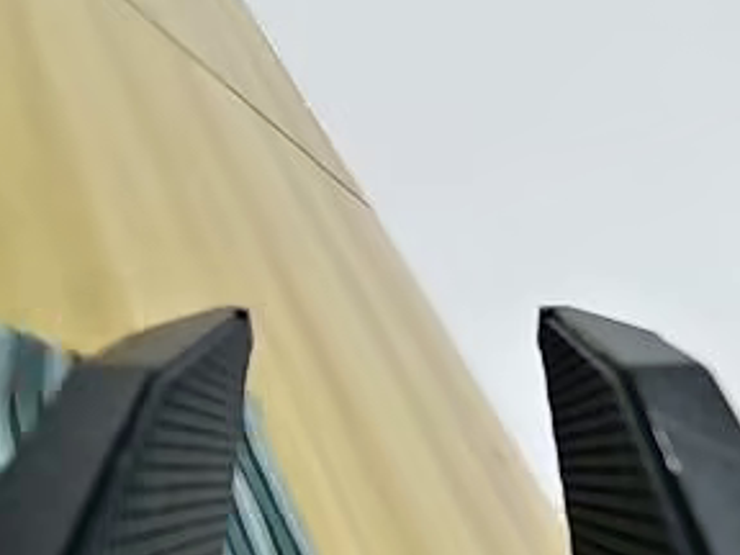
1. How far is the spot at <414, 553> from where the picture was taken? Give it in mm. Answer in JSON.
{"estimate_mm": 471}
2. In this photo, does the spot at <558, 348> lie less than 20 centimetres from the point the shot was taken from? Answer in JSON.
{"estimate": true}
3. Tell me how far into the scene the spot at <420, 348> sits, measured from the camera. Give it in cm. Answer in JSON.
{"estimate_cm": 71.6}
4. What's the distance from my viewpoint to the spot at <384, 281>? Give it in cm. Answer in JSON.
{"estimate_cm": 73.2}
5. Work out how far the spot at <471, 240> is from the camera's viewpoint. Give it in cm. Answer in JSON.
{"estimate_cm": 75.8}
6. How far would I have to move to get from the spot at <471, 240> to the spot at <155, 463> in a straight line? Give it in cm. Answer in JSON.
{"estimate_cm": 70.1}
